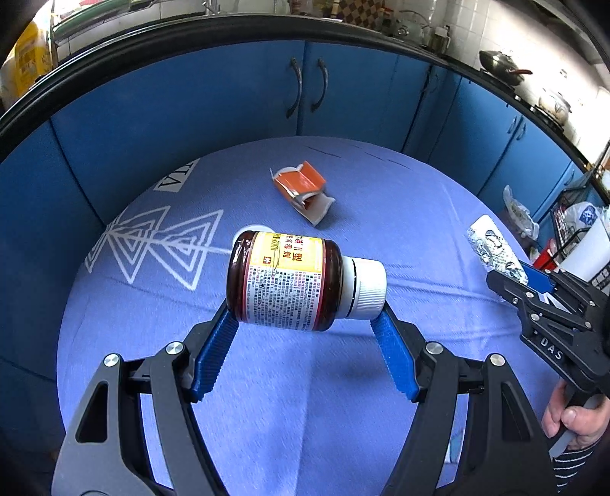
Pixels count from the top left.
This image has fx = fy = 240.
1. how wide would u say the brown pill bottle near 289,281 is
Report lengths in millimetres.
39
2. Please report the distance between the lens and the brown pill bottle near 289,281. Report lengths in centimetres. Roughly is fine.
9
